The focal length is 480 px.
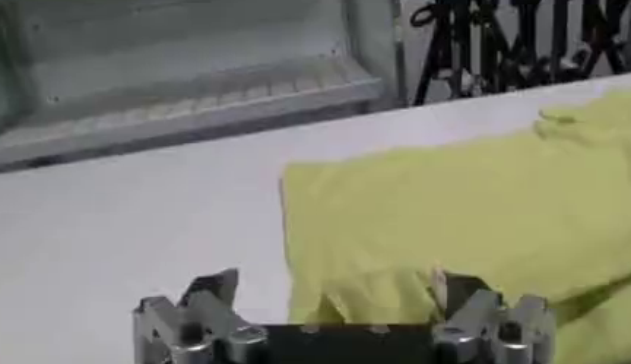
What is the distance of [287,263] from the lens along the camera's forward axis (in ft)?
1.178

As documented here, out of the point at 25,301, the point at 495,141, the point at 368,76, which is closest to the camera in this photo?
the point at 25,301

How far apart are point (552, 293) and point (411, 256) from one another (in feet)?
0.311

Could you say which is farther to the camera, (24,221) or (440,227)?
(24,221)

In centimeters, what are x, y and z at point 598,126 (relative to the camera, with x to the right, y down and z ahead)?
(28.3, -5.6, 48.3)

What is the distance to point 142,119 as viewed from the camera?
103.9 centimetres

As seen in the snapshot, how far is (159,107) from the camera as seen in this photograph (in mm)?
1105

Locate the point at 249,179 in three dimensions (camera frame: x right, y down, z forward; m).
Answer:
(-0.070, -0.004, 0.508)

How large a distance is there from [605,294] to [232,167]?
377mm

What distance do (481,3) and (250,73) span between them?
600 millimetres

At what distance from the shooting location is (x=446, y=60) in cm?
129.1

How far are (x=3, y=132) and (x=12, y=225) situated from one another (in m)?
0.821

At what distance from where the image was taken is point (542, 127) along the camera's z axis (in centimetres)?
50.5

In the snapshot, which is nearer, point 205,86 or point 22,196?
point 22,196

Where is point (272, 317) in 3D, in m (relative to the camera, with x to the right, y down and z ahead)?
(-0.027, 0.085, 0.307)

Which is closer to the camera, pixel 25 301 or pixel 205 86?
pixel 25 301

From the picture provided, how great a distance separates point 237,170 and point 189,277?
0.190 meters

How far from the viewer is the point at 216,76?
52.09 inches

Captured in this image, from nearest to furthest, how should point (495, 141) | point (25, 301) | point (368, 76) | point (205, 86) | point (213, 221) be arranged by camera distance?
point (25, 301)
point (213, 221)
point (495, 141)
point (368, 76)
point (205, 86)

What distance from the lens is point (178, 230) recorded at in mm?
428

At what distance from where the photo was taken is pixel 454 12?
115.0cm

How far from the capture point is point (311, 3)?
1.327 m

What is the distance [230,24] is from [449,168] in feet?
3.381
